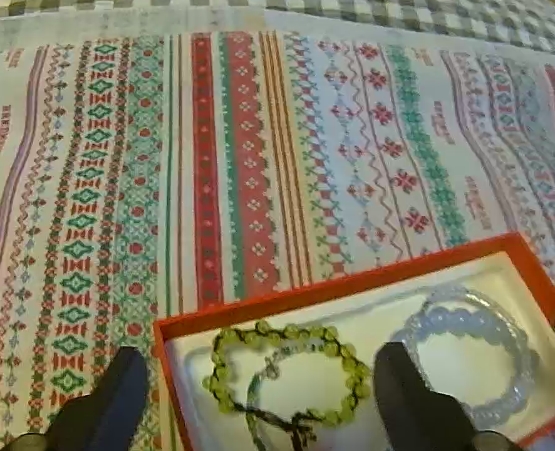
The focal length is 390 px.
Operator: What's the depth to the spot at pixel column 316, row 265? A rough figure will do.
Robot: 24 centimeters.
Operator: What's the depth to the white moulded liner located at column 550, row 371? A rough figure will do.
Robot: 18 centimeters.
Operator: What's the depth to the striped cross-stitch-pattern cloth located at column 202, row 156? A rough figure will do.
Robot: 26 centimeters.
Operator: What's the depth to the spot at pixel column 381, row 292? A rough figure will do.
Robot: 19 centimeters.
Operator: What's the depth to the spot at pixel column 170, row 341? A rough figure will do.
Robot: 17 centimeters.
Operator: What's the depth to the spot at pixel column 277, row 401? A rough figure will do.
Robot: 16 centimeters.
